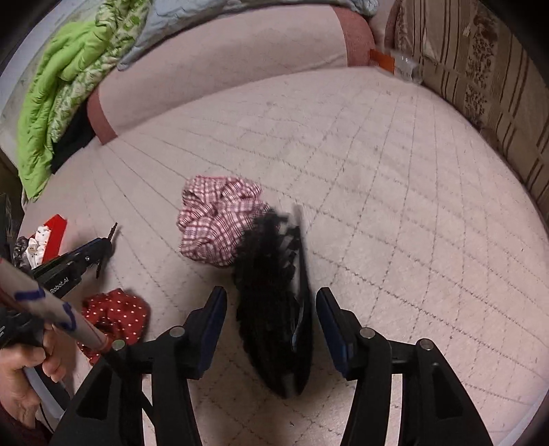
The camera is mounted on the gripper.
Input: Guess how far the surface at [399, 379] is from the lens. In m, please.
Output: Somewhere near 0.098 meters.
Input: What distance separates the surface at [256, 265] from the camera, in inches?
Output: Looks like 4.5 inches.
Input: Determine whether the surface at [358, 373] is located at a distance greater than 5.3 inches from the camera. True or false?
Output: False.
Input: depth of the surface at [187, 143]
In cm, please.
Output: Looks like 26.7 centimeters.
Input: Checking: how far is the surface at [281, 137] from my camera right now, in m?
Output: The surface at [281, 137] sits about 0.229 meters away.
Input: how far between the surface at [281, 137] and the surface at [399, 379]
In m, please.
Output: Around 0.260 meters, point to point.
